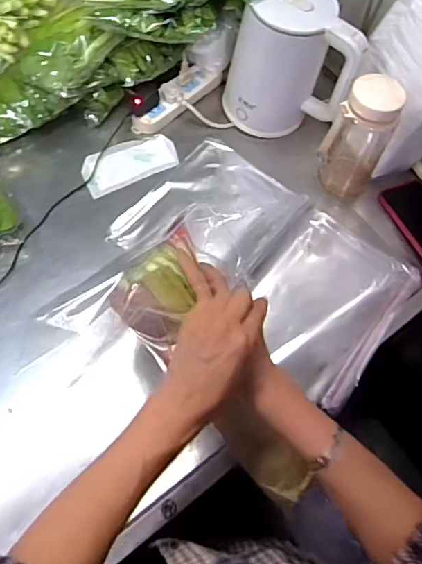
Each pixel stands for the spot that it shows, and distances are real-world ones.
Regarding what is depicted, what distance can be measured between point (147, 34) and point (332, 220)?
0.401 m

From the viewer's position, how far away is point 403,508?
484 millimetres

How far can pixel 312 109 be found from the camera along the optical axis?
756 mm

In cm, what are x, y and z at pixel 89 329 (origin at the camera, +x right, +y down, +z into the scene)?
(-15.6, 4.9, 68.3)

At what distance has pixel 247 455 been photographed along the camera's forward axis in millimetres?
573

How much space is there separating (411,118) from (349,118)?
0.360 feet

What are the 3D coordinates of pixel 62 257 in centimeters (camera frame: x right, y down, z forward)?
(-21.0, -4.4, 72.6)

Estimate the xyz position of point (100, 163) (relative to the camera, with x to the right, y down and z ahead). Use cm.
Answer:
(-17.7, -19.3, 77.8)

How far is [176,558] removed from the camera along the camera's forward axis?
0.510 m

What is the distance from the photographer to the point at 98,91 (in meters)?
0.776

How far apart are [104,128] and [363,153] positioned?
1.387ft

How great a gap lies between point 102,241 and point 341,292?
0.343 metres

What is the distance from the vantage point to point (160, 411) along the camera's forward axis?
1.536 ft

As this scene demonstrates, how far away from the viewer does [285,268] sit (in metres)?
0.742

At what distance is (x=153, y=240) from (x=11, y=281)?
237mm

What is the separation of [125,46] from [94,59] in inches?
2.51

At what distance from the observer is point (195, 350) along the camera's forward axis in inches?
18.73

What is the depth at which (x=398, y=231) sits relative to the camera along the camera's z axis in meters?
0.772
